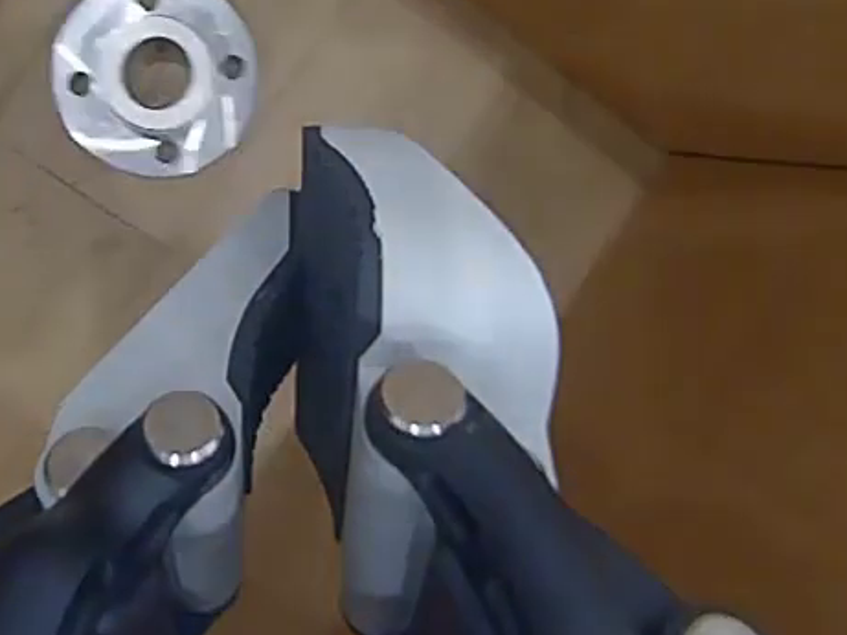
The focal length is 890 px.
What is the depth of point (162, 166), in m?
0.24
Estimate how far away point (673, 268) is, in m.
0.24
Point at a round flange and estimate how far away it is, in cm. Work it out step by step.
Position in the image: (153, 65)
Opposite edges: (50, 74), (256, 74)
Span in pixels = 256 - 50 = 206 px
Real span ≈ 5.5 cm
Distance from the camera = focal length · real span / span in pixels = 890 · 5.5 / 206 = 23.8 cm
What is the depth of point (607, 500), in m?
0.21
